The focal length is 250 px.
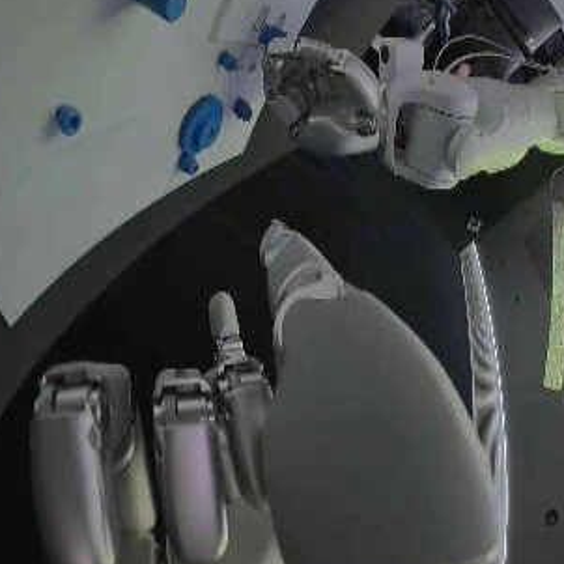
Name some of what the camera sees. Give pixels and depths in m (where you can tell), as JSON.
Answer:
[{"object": "blue knob", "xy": [202, 124], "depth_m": 0.254}, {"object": "task board", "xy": [21, 105]}]

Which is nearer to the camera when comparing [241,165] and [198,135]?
[198,135]

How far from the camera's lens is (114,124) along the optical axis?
0.16 meters

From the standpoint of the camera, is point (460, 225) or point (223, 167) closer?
point (223, 167)

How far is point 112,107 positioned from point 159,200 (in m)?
0.17

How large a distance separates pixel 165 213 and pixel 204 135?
127 mm

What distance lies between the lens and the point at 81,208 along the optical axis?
178mm

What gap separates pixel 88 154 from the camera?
0.15 metres

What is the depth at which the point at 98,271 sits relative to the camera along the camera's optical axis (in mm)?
260

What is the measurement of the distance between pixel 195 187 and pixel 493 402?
1.75 m

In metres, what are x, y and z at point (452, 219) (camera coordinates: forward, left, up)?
(2.224, -1.719, 0.585)

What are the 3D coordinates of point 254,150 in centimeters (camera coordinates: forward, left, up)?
(48.8, 5.4, 21.2)

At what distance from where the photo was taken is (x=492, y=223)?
213.2 cm

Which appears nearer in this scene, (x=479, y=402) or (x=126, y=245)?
(x=126, y=245)

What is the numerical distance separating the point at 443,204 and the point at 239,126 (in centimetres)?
256.2

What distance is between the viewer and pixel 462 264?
7.179 ft

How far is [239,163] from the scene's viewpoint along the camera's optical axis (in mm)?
474

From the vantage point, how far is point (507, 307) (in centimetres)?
148.7
